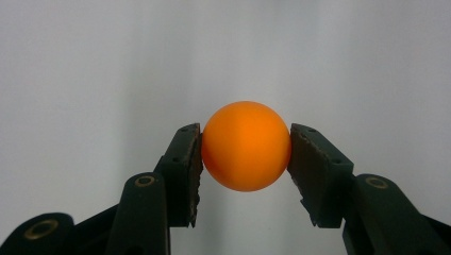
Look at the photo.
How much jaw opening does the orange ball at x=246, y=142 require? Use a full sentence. To grasp the orange ball at x=246, y=142, the gripper must open about 3.3 cm.
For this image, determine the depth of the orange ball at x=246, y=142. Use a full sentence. The orange ball at x=246, y=142 has a depth from the camera of 7.9 cm.
